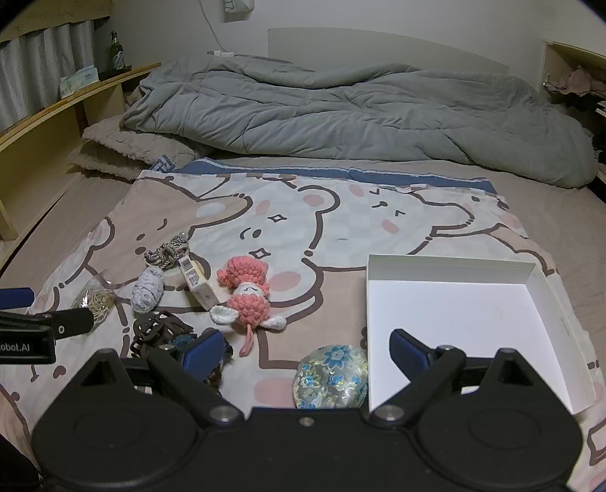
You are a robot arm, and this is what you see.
- Looking at this photo, what's the depth of the floral pouch @ <331, 378>?
- 0.271 m
- Not the pixel distance, the real one: how far is the empty white box @ <537, 287> from the cream soap box @ <197, 280>?
- 0.546 m
- How far are the floral pouch @ <331, 378> and the pink crochet doll @ <248, 295> from each other?
- 0.150 m
- What distance is the cream soap box @ <197, 280> from the camera at?
- 0.365 m
- Determine whether the spot at <136, 163> is positioned at a distance of less than 1 m from the camera. Answer yes or no.
- Yes
- Would the spot at <356, 81> be farther from the viewpoint than the empty white box @ <537, 287>? Answer yes or no.
- Yes
- Verify: the spot at <515, 317> has smaller depth from the camera than the spot at <79, 186>. Answer yes or no.
- Yes
- Is the pink crochet doll @ <248, 295> at a shallower depth than the spot at <208, 170>? Answer yes or no.
- Yes
